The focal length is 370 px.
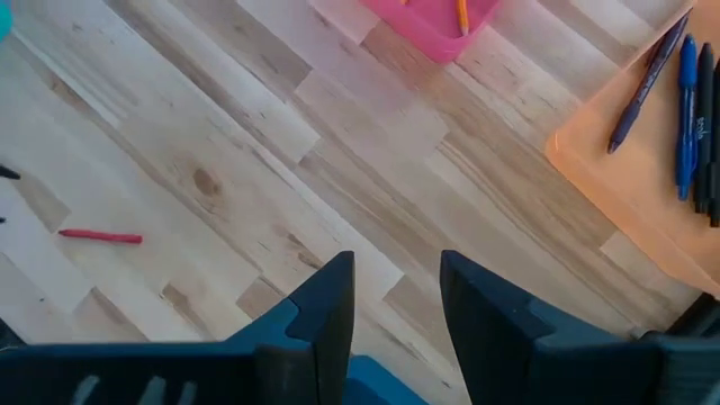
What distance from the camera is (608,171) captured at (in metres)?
0.324

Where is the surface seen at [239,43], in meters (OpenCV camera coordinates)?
(-0.122, -0.154, 0.347)

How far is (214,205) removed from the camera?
35.0 centimetres

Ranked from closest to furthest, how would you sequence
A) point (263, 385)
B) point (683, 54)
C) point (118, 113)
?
point (263, 385)
point (683, 54)
point (118, 113)

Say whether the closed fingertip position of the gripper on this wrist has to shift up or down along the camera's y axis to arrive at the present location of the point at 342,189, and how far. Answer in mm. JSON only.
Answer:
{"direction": "up", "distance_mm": 33}

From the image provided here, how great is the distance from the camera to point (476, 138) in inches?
13.24

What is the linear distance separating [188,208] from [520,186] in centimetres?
31.4

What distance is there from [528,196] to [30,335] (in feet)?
1.674

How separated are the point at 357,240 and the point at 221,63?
213mm

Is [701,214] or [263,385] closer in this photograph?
[263,385]

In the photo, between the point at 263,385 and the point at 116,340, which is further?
the point at 116,340

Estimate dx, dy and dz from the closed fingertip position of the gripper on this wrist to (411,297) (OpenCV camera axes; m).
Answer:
(0.030, 0.068, 0.230)

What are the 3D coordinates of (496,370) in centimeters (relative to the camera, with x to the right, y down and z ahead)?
(2.5, 3.2, 7.0)

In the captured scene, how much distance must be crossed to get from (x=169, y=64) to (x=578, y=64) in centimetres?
38.5

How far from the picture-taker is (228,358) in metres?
0.035

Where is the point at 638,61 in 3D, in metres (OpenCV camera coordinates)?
(0.242, -0.128, 0.322)

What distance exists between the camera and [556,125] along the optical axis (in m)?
0.332

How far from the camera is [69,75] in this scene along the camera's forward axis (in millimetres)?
370

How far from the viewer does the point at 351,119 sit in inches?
13.48

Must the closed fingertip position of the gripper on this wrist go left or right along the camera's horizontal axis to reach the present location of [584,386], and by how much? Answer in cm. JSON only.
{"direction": "right", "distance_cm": 1.7}

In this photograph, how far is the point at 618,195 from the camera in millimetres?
323

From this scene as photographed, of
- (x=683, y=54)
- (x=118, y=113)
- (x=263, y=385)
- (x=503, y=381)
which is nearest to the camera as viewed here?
(x=263, y=385)

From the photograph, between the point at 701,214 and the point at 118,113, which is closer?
the point at 701,214

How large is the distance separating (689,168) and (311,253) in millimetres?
339

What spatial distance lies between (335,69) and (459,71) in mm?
115

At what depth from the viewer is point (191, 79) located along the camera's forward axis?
0.349 metres

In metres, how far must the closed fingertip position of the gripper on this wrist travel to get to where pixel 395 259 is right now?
0.234
